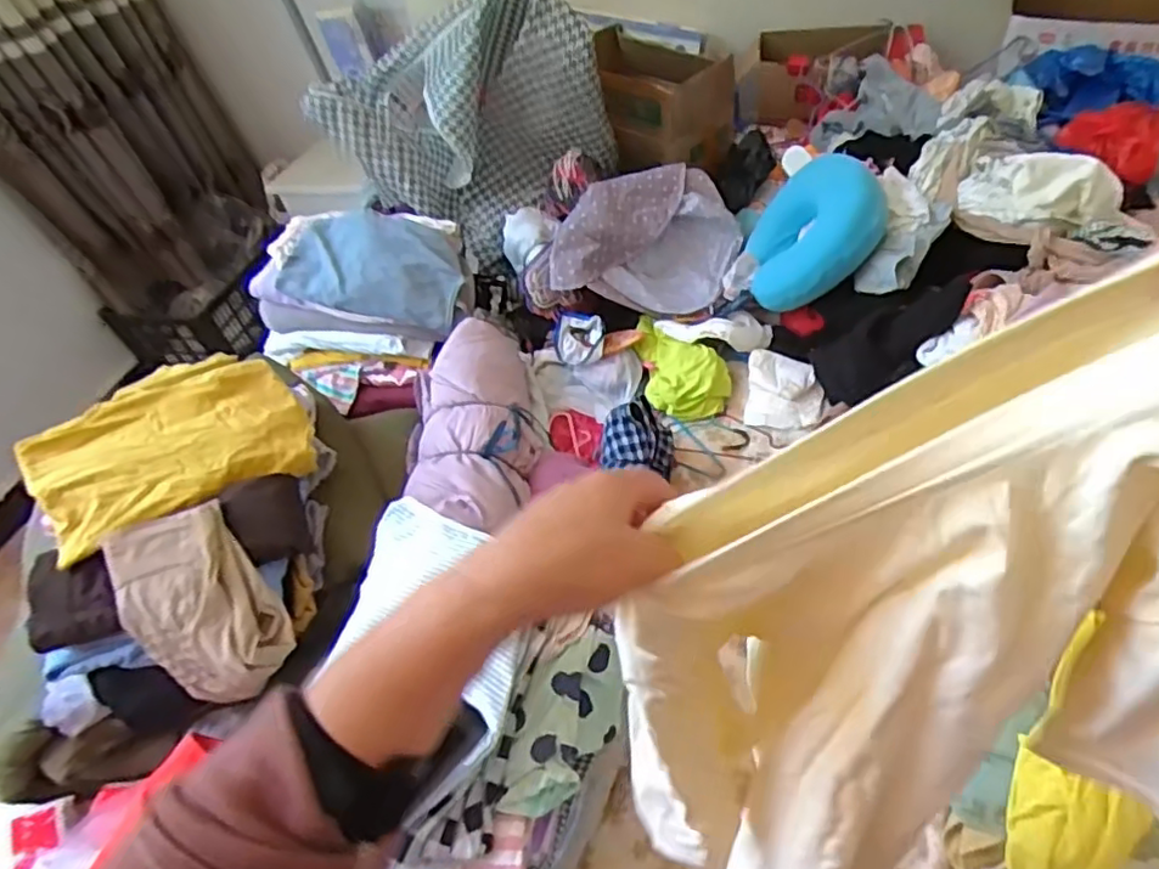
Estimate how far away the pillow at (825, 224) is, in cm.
127.9
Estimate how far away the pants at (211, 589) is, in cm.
76.1
